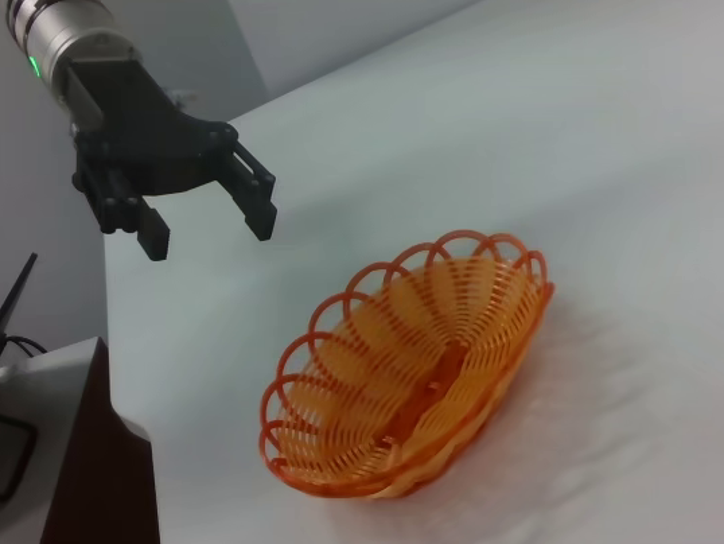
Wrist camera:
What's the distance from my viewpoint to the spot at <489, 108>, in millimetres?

It's roughly 653 mm from the lens.

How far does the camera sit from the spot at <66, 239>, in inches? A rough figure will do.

Estimated at 46 in.

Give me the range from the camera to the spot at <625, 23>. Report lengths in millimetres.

I'd say 685 mm.

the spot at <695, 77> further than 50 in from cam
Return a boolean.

False

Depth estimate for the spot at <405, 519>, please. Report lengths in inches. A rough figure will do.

Approximately 14 in.

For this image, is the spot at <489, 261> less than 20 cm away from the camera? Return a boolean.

False

